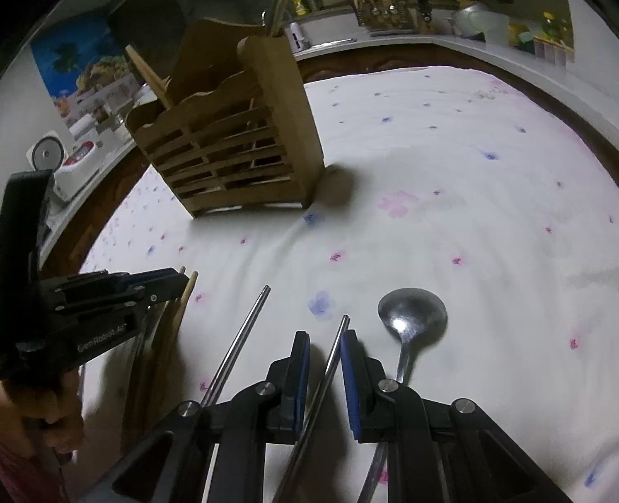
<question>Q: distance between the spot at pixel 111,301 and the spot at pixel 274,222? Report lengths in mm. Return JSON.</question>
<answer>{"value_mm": 135}</answer>
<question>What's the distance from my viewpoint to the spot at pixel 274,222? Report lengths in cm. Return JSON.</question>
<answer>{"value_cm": 20.2}</answer>
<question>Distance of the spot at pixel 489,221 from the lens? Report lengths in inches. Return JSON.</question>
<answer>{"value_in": 5.4}</answer>
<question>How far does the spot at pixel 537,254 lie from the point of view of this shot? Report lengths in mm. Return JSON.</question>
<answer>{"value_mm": 111}</answer>
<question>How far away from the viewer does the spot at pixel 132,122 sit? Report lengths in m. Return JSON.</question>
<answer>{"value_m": 0.172}</answer>
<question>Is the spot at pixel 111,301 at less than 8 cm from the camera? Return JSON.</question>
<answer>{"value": false}</answer>
